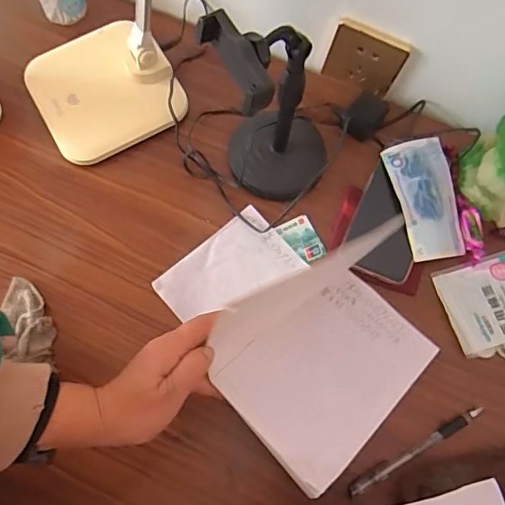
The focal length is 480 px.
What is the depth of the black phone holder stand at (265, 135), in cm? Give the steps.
Edges: (222, 9), (269, 200)
Actual size parallel to the image plane ~ 18.9 cm
Size in the image = sqrt((269 - 222)**2 + (200 - 9)**2) = 197 px
Depth = focal length * actual size / size in the image = 480 * 18.9 / 197 = 46.1 cm
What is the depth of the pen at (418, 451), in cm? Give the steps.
Edges: (346, 494), (481, 408)
Actual size parallel to the image plane ~ 15.8 cm
Size in the image = sqrt((481 - 346)**2 + (494 - 408)**2) = 160 px
Depth = focal length * actual size / size in the image = 480 * 15.8 / 160 = 47.4 cm
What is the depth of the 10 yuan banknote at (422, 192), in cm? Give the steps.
Edges: (408, 140), (447, 259)
Actual size parallel to the image plane ~ 14.5 cm
Size in the image = sqrt((447 - 408)**2 + (259 - 140)**2) = 125 px
Depth = focal length * actual size / size in the image = 480 * 14.5 / 125 = 55.7 cm
